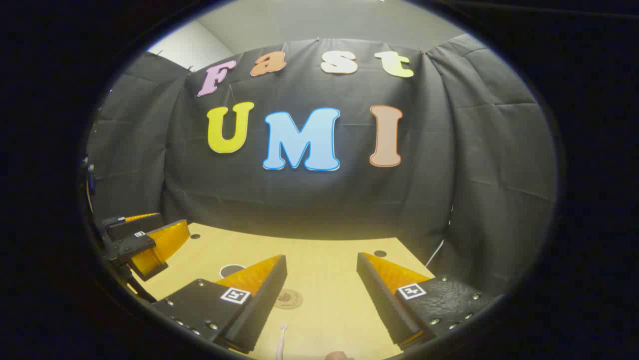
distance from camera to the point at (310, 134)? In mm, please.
674 millimetres

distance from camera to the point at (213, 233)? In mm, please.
652 millimetres

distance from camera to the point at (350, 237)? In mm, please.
722 millimetres

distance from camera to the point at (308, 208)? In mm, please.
720 millimetres

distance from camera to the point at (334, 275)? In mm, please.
449 millimetres

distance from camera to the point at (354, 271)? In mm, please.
467 millimetres

